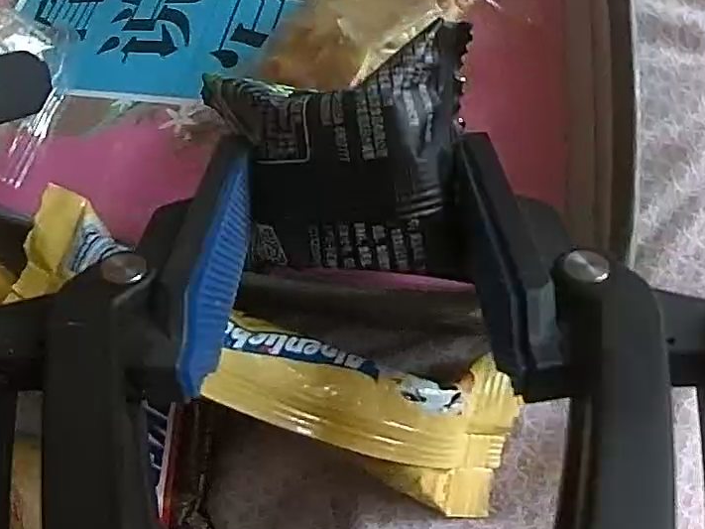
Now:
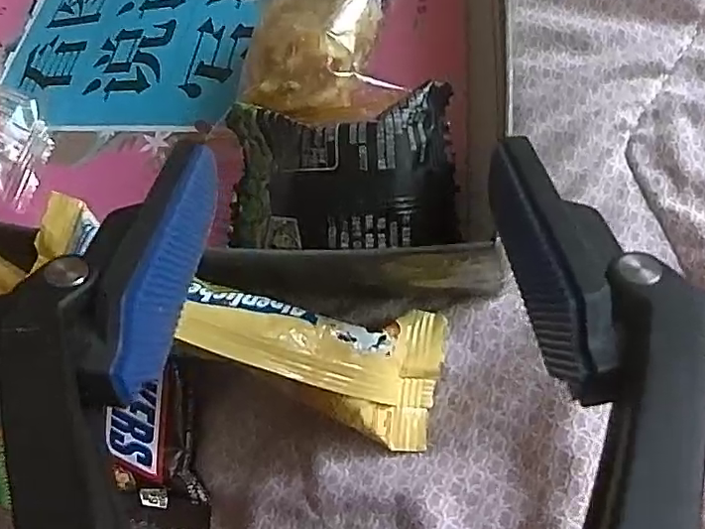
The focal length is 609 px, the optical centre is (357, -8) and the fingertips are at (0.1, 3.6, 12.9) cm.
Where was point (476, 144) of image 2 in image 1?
[573, 150]
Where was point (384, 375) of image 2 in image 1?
[452, 437]
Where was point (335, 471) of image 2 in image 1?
out of view
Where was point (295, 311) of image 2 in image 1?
[351, 361]
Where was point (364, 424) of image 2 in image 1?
[422, 492]
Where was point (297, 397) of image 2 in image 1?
[343, 456]
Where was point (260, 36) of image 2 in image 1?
out of view
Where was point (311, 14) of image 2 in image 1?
out of view
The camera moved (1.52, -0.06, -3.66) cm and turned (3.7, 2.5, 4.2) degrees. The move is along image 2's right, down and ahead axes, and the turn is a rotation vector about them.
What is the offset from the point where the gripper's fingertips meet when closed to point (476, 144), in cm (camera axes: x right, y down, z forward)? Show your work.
Same point in image 1: (573, 150)
Lens distortion: too large to triangulate
Estimated depth ≈ 17.2 cm
Right of the camera ≈ 3.5 cm
Down from the camera ≈ 4.4 cm
From the fingertips = (right, down, depth) - fingertips = (3.5, 4.4, 17.2) - (0.1, 3.6, 12.9) = (3.4, 0.8, 4.3) cm
Is that point where the fingertips would close? no
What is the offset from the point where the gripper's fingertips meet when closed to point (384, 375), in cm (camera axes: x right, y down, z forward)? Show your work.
Same point in image 1: (452, 437)
Lens distortion: too large to triangulate
Estimated depth ≈ 13.0 cm
Right of the camera ≈ 0.7 cm
Down from the camera ≈ 9.5 cm
From the fingertips = (right, down, depth) - fingertips = (0.7, 9.5, 13.0) - (0.1, 3.6, 12.9) = (0.6, 5.9, 0.1) cm
Is that point where the fingertips would close? no
